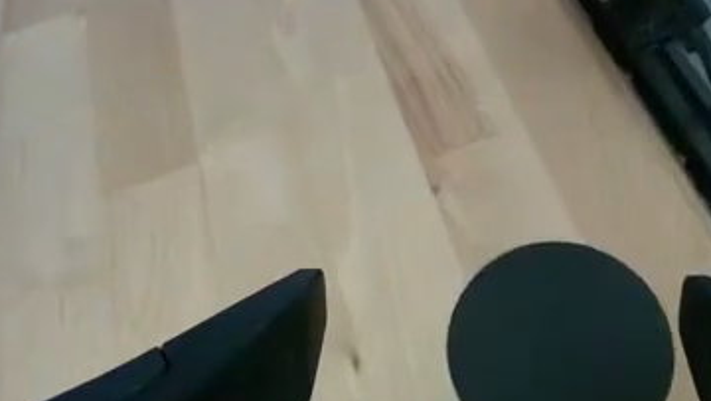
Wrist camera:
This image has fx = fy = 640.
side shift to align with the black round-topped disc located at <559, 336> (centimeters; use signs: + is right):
1.5
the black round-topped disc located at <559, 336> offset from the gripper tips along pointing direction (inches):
0.7
